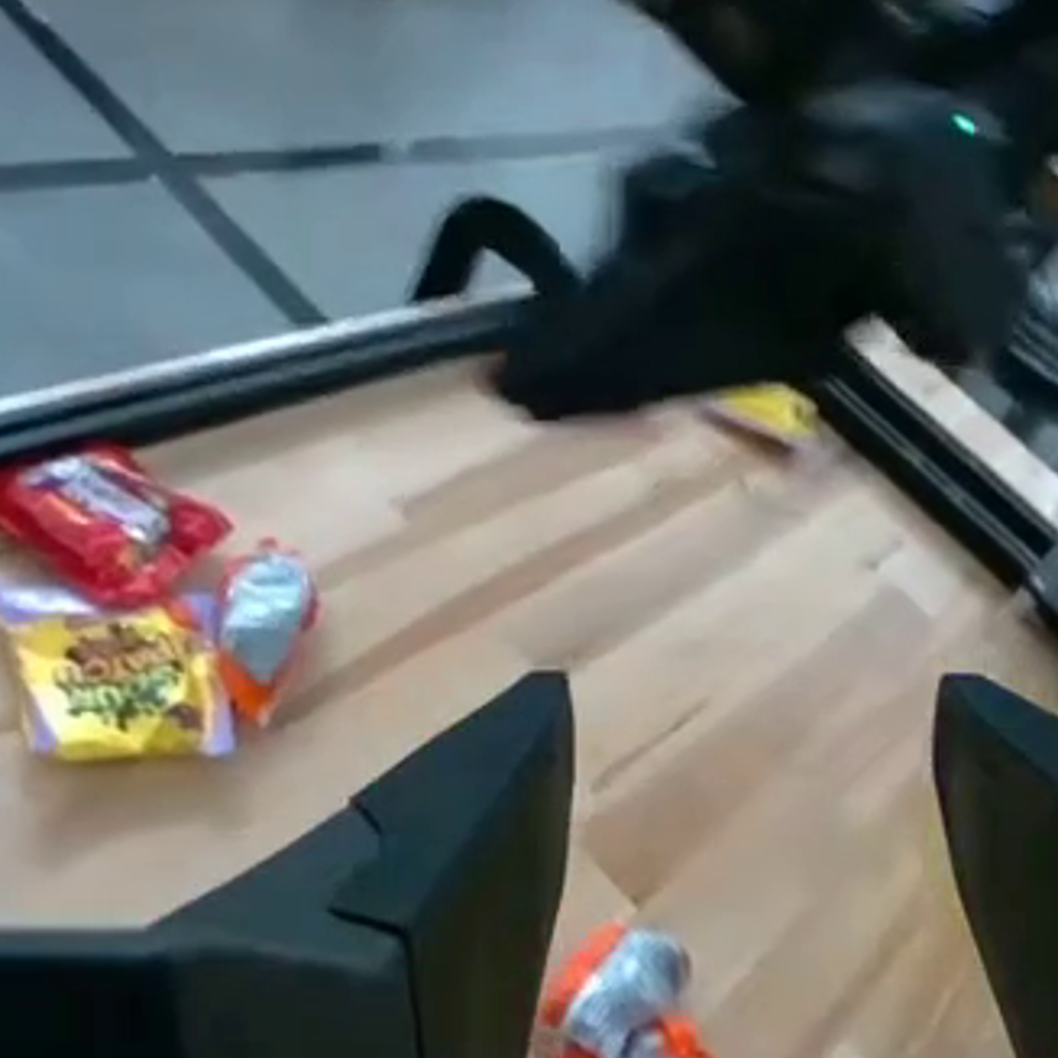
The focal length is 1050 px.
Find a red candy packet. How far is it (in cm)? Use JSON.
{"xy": [105, 522], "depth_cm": 38.2}
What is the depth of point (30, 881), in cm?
31.0
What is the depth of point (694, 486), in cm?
59.7
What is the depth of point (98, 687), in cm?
34.4
